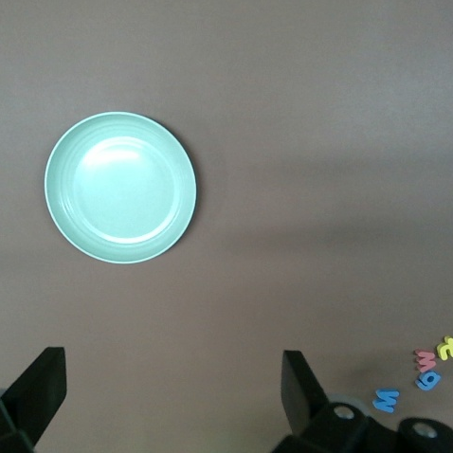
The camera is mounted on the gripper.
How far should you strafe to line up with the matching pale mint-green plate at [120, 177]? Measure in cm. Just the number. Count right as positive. -9
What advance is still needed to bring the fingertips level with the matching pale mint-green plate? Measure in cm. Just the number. 34
